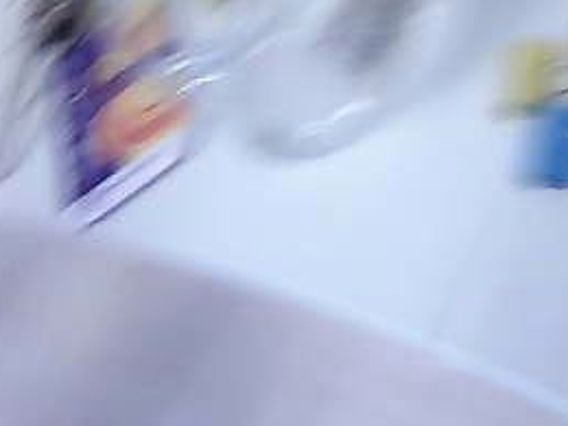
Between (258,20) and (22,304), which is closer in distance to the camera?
(258,20)

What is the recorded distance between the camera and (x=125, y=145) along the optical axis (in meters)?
0.430

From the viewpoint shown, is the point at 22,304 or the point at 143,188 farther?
the point at 22,304

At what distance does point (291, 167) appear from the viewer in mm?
367

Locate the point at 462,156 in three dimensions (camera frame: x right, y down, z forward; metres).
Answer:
(0.057, -0.018, 0.317)

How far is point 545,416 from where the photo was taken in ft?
1.061

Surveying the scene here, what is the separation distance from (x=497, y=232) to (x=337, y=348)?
0.385ft

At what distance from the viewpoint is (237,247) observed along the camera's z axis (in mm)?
368

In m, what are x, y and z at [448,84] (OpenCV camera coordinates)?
(0.056, -0.044, 0.334)

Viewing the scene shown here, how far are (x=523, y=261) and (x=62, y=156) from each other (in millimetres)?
248

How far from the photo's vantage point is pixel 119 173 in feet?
1.394

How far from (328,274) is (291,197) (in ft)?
0.131

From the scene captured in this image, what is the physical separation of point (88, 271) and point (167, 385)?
3.77 inches

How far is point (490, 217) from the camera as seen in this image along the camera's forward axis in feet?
0.979

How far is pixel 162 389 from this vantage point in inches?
17.52

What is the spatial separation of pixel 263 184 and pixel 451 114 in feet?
0.266

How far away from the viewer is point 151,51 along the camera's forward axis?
449 millimetres

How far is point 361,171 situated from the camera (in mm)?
343

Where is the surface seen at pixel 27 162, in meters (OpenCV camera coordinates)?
(-0.116, -0.024, 0.480)

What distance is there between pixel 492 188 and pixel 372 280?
4.9 cm
